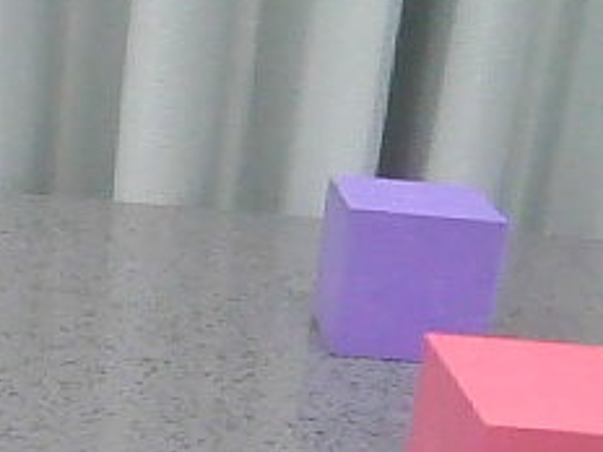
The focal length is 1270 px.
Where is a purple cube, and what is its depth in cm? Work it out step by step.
Pixel: (409, 248)
Edges: (321, 262), (497, 279)
Size in the image = √((497 - 321)² + (279 - 262)²) = 177 px
Physical size ≈ 6.9 cm
Depth = focal length · physical size / size in the image = 1270 · 6.9 / 177 = 49.5 cm
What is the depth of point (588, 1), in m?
0.724
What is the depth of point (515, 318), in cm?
56.7
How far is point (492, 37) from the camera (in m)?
0.692
